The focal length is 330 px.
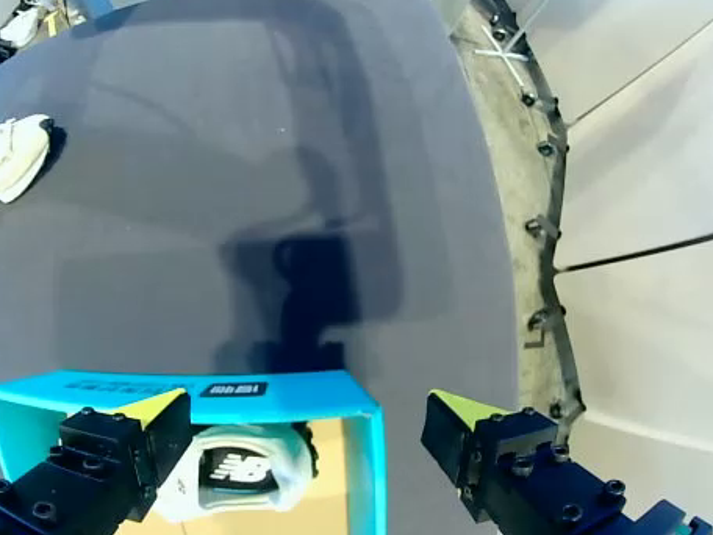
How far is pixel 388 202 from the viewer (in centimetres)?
38.8

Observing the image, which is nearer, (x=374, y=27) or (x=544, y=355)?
(x=374, y=27)

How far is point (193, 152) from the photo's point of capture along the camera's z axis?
0.350m

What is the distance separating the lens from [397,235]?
384 millimetres

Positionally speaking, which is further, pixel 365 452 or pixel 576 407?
pixel 576 407

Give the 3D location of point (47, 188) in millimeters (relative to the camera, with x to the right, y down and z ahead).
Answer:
(-424, -115, 300)

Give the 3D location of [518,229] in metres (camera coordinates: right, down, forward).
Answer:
(0.709, -0.164, 1.313)

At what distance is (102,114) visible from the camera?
33.0 cm

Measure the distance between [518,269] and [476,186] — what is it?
102.1cm

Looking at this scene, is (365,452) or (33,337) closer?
(365,452)

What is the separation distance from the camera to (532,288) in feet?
4.228

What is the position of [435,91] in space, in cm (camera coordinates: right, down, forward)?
(12.4, -25.7, 43.0)

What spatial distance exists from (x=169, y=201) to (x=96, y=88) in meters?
0.263

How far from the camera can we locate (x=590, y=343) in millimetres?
1048

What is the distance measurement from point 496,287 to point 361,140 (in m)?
0.252

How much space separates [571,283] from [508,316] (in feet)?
3.142

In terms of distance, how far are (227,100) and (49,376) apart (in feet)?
1.346

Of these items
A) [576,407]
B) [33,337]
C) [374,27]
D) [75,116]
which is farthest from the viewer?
[576,407]

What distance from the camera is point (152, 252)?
32.5cm

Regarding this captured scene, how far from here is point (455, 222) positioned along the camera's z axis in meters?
0.402

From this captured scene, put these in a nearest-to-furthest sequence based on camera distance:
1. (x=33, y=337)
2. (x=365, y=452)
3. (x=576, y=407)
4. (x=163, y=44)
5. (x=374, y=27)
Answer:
(x=365, y=452) → (x=33, y=337) → (x=163, y=44) → (x=374, y=27) → (x=576, y=407)

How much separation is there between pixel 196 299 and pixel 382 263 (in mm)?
212

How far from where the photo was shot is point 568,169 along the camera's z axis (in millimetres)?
1311
